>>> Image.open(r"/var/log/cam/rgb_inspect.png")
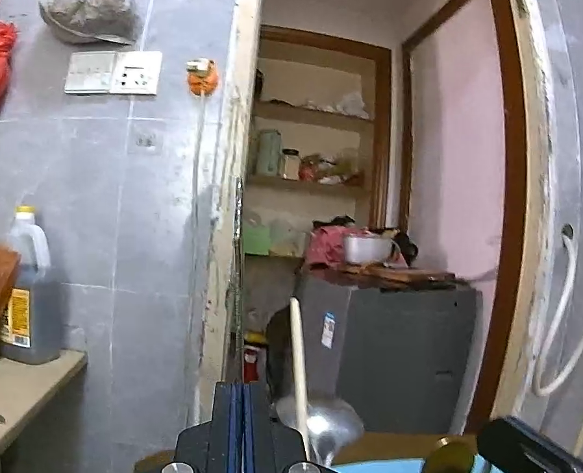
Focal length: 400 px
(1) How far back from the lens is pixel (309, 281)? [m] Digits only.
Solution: 1.38
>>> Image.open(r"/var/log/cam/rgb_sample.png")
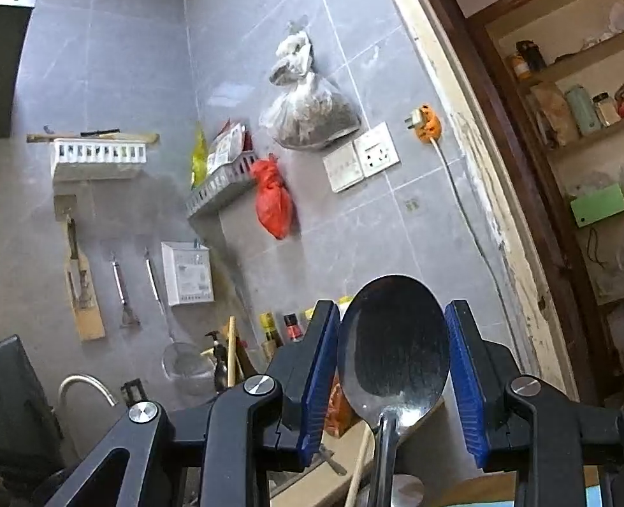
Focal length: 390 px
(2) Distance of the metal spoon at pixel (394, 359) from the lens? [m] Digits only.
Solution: 0.11
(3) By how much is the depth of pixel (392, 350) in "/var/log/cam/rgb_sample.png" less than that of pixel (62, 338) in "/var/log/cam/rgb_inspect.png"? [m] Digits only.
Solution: 0.49
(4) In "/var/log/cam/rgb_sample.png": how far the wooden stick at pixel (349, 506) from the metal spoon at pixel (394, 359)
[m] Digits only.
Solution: 0.15
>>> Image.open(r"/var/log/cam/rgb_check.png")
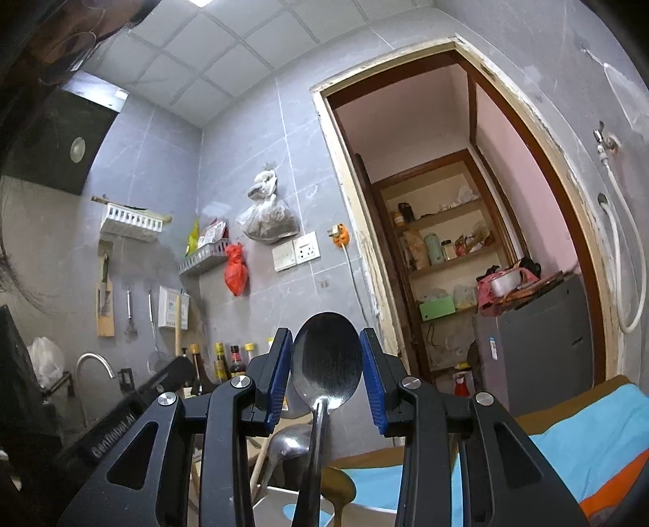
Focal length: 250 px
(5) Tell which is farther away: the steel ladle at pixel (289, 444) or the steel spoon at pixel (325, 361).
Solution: steel ladle
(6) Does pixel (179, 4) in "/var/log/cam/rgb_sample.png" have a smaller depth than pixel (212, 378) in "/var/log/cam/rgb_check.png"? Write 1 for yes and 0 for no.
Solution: 0
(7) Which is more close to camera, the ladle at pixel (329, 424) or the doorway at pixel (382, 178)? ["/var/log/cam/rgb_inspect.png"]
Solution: ladle
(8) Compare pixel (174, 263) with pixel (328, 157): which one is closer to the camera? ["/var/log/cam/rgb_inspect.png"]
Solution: pixel (174, 263)
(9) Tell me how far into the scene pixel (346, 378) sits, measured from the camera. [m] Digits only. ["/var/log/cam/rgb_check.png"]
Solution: 0.11
